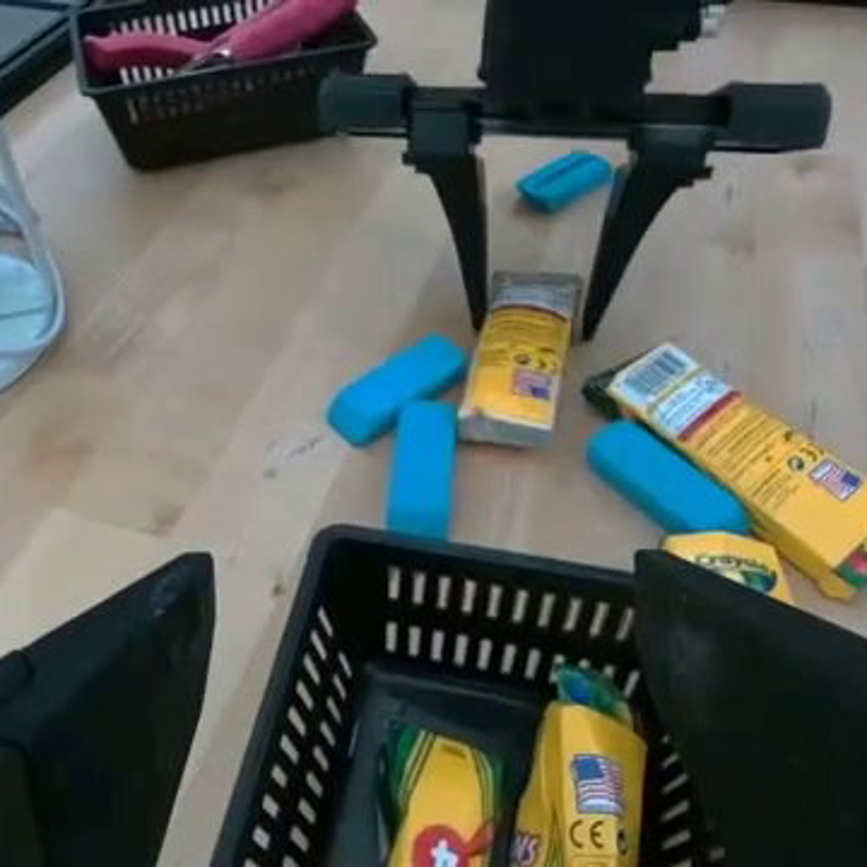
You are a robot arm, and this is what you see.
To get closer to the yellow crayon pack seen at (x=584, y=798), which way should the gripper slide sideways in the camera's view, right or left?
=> Right.
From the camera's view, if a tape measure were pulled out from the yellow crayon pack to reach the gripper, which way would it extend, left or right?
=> Left.
